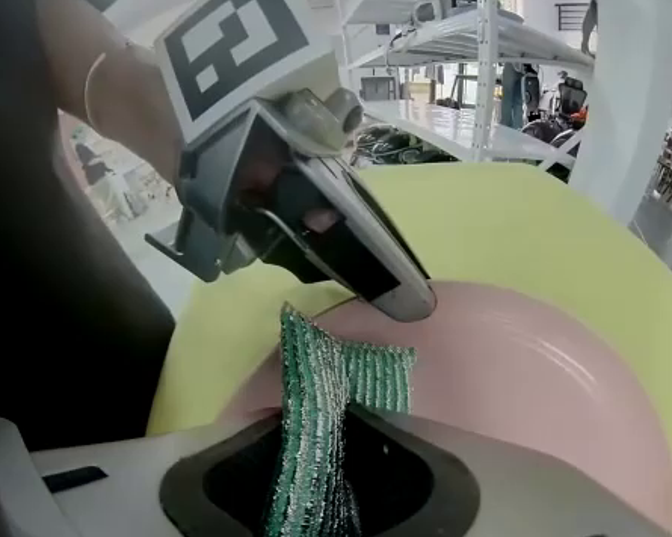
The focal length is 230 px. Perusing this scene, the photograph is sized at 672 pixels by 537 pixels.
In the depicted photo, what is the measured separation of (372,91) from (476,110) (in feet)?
13.232

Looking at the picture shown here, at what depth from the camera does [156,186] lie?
2479mm

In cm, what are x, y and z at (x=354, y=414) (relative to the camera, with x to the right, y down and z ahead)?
(0.8, 6.2, 8.5)

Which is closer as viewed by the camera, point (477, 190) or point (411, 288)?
point (411, 288)

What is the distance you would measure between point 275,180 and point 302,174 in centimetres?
1.3

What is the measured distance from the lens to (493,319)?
13.0 cm

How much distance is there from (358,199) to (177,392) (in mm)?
178

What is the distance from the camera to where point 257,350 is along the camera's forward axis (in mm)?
152

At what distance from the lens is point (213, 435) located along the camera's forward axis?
6.0 cm

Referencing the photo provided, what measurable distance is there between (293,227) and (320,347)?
0.060 metres

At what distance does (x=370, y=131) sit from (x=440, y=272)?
94.74 inches

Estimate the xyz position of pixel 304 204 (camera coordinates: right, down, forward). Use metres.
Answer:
(-0.014, -0.029, 0.101)

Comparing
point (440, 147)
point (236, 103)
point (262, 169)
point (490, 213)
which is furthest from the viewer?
point (440, 147)

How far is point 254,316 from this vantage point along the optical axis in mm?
177

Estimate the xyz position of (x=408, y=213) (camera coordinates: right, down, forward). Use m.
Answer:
(0.089, -0.069, 0.277)

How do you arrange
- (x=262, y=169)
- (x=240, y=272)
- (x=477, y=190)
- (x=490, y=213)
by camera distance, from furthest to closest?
(x=477, y=190) → (x=490, y=213) → (x=240, y=272) → (x=262, y=169)

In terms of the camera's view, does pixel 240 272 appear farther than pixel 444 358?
Yes

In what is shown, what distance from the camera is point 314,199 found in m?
0.099

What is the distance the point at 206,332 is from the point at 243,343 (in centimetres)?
4.1

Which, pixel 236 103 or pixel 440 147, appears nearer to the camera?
pixel 236 103

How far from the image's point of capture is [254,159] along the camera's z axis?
87mm

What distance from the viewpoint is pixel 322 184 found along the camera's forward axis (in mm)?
94

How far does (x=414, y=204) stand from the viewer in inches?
11.45
